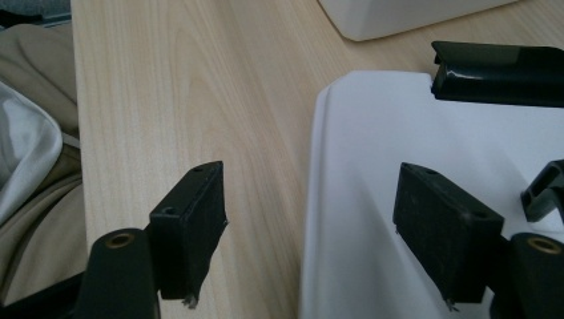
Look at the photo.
[INFO] deeper of point <266, 47> and point <414, 106>: point <266, 47>
[INFO] point <319, 122> vs point <249, 59> closest: point <319, 122>
[INFO] Euclidean distance point <75, 157> to point <249, 145>: 19.9 centimeters
[INFO] depth at point <75, 157>: 26.3 centimeters
[INFO] Euclidean point <319, 122>–point <249, 59>: 7.5 centimeters
[INFO] estimated depth of point <256, 212>: 14.7 centimeters
[INFO] point <249, 145> range from camera: 16.2 centimeters
[INFO] point-to-point distance point <256, 212>–point <414, 106>: 9.3 centimeters
